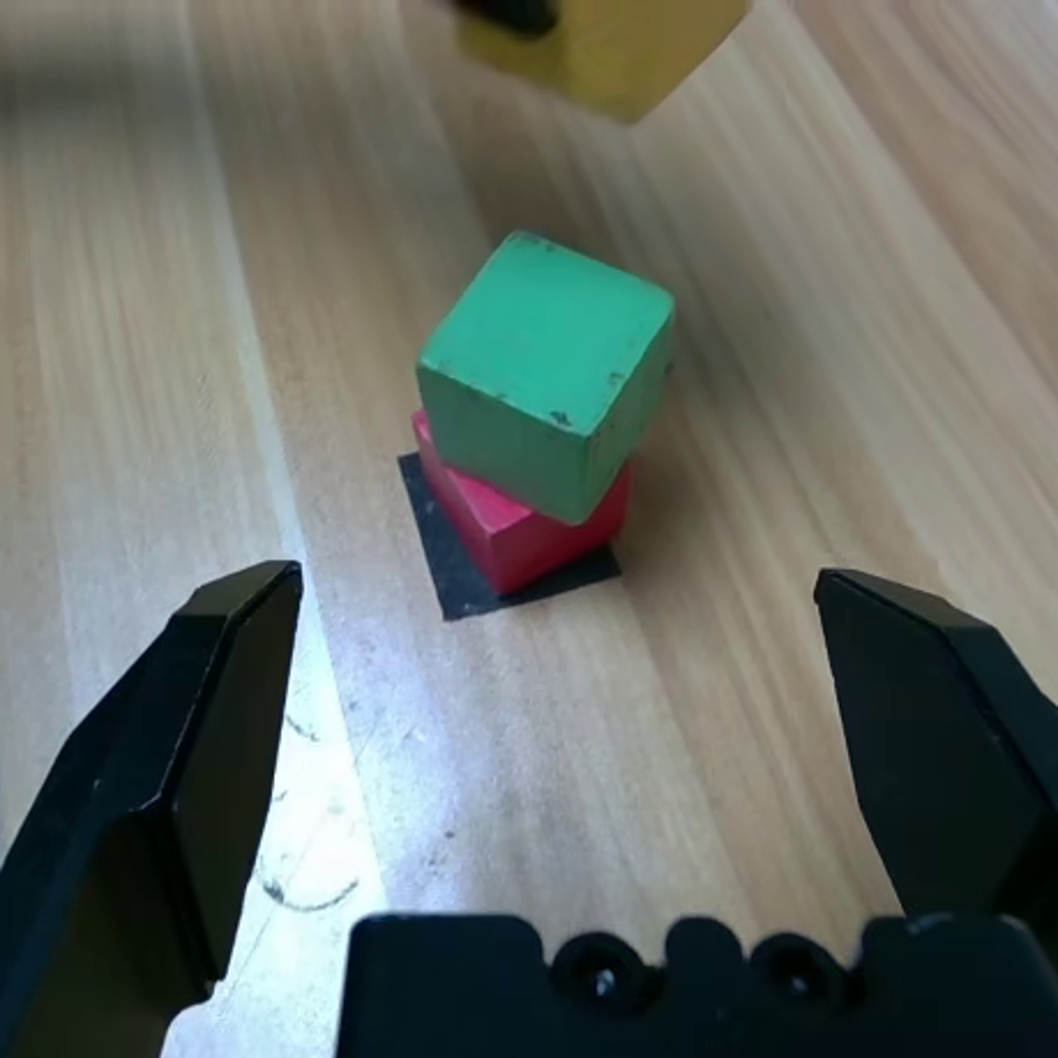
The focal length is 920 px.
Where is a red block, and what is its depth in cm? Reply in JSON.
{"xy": [512, 542], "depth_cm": 21.9}
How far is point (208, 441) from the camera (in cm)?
27.1
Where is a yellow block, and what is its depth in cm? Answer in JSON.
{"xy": [616, 56], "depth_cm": 15.2}
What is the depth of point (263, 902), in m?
0.214
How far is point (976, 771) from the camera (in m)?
0.089
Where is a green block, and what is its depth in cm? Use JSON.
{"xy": [545, 367], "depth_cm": 18.0}
